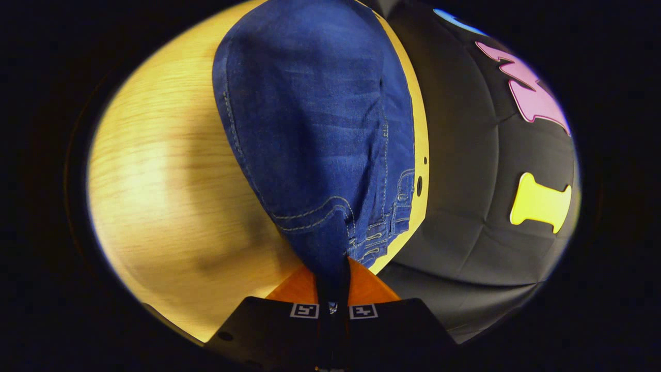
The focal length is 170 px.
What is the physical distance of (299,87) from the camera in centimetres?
8.4

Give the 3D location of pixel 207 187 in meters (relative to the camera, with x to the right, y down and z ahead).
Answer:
(-0.063, 0.000, 0.066)

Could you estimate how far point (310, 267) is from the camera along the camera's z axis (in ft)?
0.34

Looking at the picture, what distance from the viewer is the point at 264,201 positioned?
89mm

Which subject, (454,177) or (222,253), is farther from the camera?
(454,177)

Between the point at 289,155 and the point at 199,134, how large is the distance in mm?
55

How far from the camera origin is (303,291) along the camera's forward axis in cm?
8.0

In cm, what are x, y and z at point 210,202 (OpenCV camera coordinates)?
(-6.2, 0.9, 6.8)

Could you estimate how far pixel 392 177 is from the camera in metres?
0.19

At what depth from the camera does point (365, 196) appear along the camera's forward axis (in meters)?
0.14

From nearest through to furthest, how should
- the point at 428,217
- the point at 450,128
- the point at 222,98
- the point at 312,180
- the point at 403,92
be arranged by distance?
the point at 222,98 < the point at 312,180 < the point at 403,92 < the point at 450,128 < the point at 428,217

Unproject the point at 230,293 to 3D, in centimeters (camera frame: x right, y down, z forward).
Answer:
(-6.8, 8.3, 7.2)

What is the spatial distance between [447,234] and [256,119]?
58.2 cm

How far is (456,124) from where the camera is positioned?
0.35 m

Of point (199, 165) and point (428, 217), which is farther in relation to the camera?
point (428, 217)

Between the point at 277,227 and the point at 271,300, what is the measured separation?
0.174ft

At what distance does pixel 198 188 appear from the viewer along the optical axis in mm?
63

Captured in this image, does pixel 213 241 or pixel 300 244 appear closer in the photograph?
pixel 213 241

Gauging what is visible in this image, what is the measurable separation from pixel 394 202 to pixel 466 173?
35.0 centimetres

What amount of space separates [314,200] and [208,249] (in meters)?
0.07

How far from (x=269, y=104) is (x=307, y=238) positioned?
97mm

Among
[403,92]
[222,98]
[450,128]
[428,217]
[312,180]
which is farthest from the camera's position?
[428,217]

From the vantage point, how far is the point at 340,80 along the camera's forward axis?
0.10m
